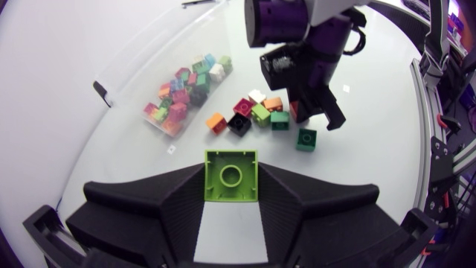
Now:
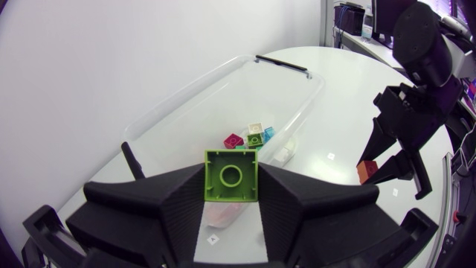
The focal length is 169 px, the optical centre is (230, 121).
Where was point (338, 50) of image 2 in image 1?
out of view
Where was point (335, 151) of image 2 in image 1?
hidden
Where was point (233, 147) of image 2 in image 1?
[180, 75]
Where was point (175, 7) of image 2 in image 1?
out of view
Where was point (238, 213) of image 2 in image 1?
[184, 118]
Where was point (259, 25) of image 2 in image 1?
out of view
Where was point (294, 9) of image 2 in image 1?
out of view
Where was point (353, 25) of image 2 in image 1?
out of view
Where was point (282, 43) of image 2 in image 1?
out of view
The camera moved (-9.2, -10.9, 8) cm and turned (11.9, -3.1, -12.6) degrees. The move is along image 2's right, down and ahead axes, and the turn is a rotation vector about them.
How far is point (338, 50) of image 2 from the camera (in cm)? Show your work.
In image 1: out of view, so can't triangulate
Depth: about 70.6 cm
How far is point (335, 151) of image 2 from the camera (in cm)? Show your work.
In image 1: hidden, so can't triangulate
Depth: about 32.7 cm
